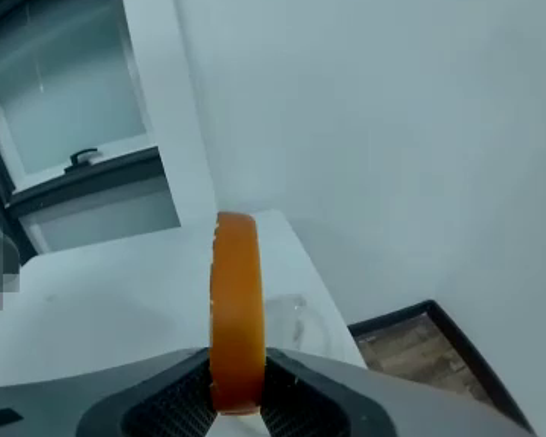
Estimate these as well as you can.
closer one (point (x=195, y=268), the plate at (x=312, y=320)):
the plate at (x=312, y=320)
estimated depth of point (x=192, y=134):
50.5cm
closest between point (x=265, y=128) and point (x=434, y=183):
point (x=265, y=128)
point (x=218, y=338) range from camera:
8.3cm
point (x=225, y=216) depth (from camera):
11.3cm
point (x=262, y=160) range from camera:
58.9cm
